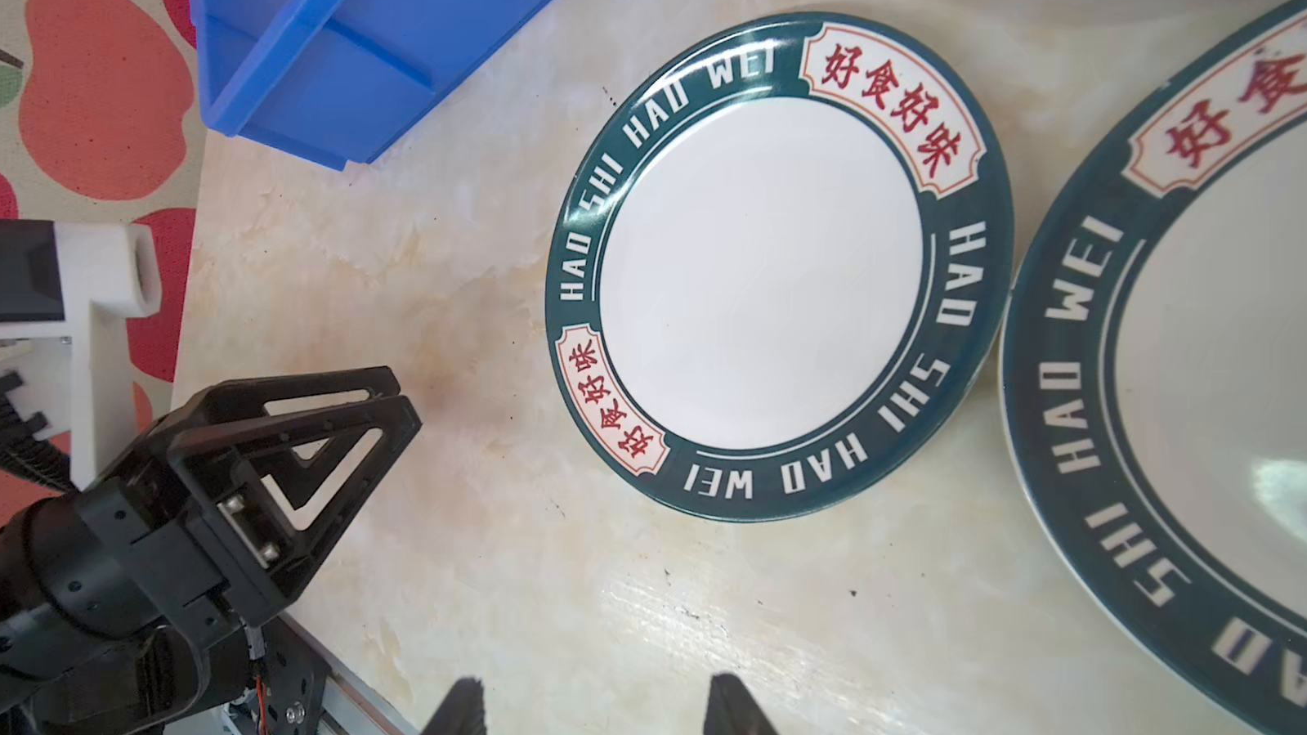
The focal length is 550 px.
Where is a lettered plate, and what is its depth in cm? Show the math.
Pixel: (777, 270)
Opposite edges: (583, 163), (976, 371)
Span in the image = √((976 − 583)² + (371 − 163)²) = 445 px
Real span ≈ 17.7 cm
Depth = focal length × real span / span in the image = 550 × 17.7 / 445 = 21.9 cm
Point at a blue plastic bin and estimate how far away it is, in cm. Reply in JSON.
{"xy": [342, 45], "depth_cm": 28.2}
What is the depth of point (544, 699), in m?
0.276
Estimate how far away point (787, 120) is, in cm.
21.6
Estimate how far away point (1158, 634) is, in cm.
14.4
